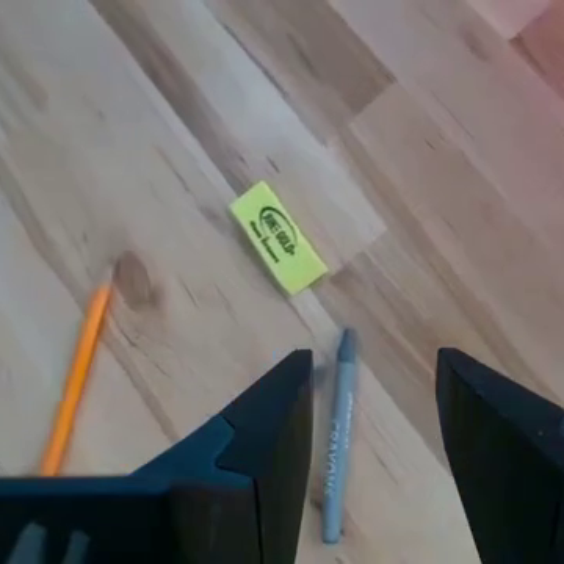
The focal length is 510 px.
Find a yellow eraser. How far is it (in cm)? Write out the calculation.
Position in the image: (276, 235)
Opposite edges: (245, 193), (309, 284)
Apparent span = √((309 − 245)² + (284 − 193)²) = 111 px
Real span ≈ 5.0 cm
Depth = focal length × real span / apparent span = 510 × 5.0 / 111 = 23.0 cm
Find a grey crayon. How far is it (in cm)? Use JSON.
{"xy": [339, 445], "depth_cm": 21.4}
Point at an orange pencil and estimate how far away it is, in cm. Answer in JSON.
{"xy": [77, 376], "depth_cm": 24.1}
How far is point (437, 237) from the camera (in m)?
0.216
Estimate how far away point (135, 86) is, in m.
0.252
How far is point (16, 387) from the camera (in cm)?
25.1
